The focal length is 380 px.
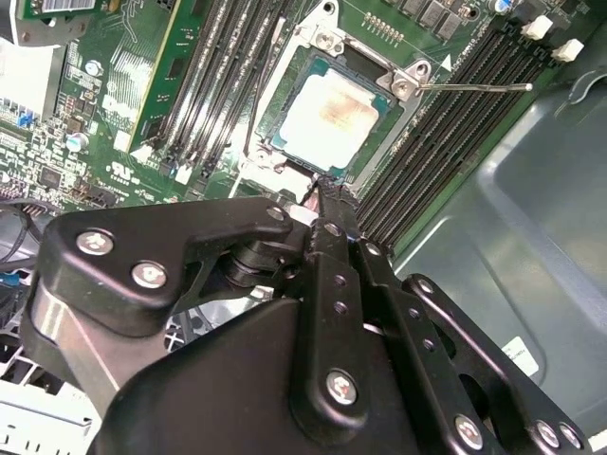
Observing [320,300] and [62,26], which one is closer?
[320,300]

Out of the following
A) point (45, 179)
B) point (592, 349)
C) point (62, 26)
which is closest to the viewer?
point (592, 349)

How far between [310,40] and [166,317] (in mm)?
158

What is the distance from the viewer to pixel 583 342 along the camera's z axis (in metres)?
0.128

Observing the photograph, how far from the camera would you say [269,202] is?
120mm

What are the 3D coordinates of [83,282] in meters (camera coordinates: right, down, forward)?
(-0.037, 0.010, 0.063)

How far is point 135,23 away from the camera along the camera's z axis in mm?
183

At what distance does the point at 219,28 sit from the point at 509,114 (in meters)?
0.159

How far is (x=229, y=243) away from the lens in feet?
0.323

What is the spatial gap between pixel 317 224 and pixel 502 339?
0.100m

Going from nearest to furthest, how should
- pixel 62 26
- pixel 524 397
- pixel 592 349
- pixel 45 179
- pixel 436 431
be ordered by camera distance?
pixel 436 431, pixel 524 397, pixel 592 349, pixel 62 26, pixel 45 179

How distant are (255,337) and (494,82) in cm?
19.0

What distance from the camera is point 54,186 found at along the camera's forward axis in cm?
23.2

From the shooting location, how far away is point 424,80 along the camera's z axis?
0.636ft

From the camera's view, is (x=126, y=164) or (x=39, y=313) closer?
(x=39, y=313)

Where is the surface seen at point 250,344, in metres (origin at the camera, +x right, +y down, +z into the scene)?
(-0.009, 0.022, 0.069)

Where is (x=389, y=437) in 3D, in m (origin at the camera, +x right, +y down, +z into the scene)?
(0.015, 0.037, 0.065)

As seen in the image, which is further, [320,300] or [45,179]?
[45,179]

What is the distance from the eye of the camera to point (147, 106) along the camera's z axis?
17.5 centimetres

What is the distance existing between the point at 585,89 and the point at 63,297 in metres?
0.221

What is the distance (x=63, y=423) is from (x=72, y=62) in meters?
0.212

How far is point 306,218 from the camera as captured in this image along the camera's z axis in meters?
0.137

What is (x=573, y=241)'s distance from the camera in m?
0.150
